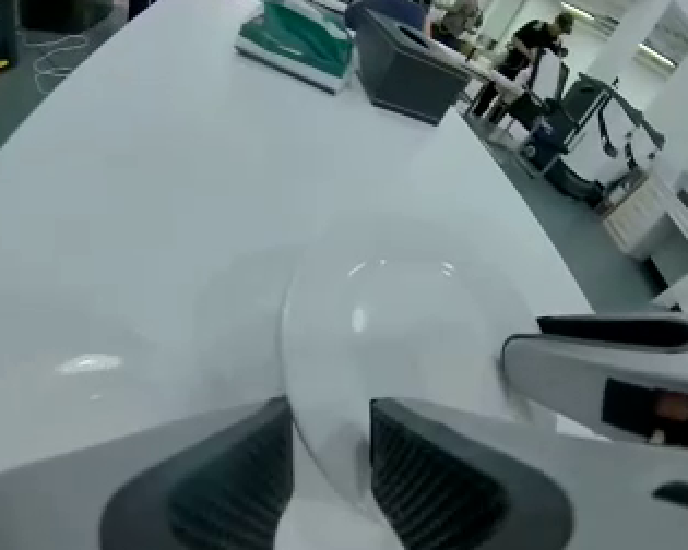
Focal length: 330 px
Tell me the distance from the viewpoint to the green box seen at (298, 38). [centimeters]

37.9cm

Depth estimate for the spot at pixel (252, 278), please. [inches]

8.3in

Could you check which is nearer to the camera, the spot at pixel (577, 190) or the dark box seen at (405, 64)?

the dark box seen at (405, 64)

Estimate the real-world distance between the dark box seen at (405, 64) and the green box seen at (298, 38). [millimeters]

151mm

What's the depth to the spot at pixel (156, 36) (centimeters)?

34.8cm

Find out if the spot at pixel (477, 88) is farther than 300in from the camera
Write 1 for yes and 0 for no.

0

